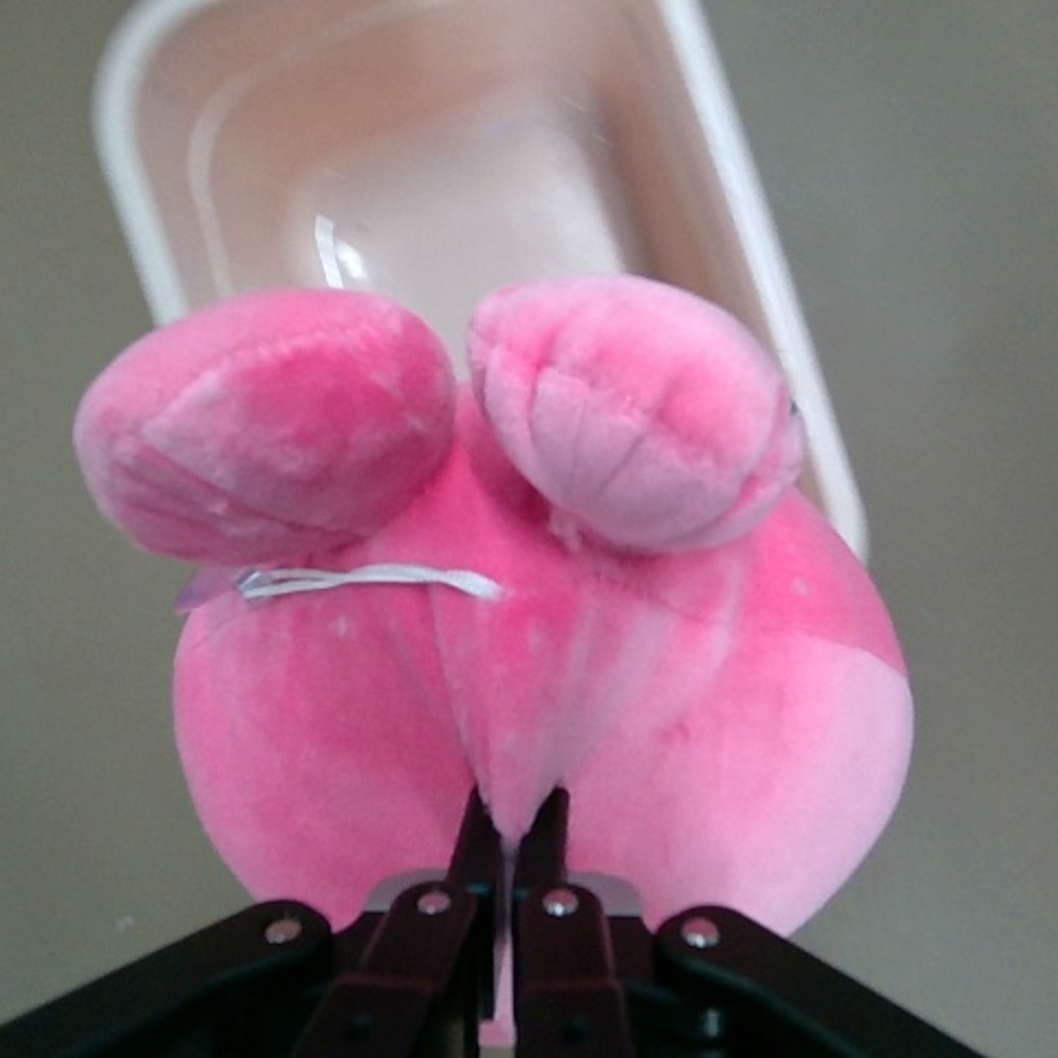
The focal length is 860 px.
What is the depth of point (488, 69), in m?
0.450
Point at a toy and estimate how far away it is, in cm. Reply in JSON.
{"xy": [567, 563], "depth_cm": 16.7}
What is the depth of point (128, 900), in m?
0.497
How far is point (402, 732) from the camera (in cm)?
16.4
